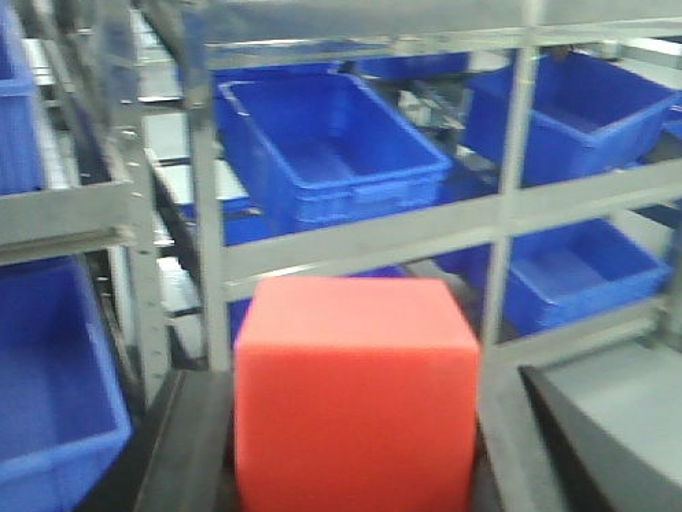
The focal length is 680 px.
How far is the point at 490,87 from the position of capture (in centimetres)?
174.6

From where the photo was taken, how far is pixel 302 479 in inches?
4.35

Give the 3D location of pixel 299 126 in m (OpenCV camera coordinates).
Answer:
(-0.111, -0.346, 1.827)

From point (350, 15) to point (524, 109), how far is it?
547 mm

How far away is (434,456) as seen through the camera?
10.2 cm

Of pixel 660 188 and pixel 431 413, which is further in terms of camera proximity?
pixel 660 188

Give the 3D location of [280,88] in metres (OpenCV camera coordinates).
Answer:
(-0.157, -0.433, 1.761)

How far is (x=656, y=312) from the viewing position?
219.4 cm

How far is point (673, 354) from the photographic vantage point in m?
2.12

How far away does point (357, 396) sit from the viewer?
0.10m

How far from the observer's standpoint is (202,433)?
104 mm

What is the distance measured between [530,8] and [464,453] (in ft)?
4.32

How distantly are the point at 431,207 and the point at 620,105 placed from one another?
812 mm

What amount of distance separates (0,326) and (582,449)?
137.7 centimetres

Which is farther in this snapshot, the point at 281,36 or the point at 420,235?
the point at 420,235

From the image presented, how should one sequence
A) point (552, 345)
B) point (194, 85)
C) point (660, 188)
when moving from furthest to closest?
point (552, 345) → point (660, 188) → point (194, 85)

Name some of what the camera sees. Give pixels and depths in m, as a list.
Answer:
- red block [357,419]: 0.106 m

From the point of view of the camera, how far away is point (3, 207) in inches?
33.93
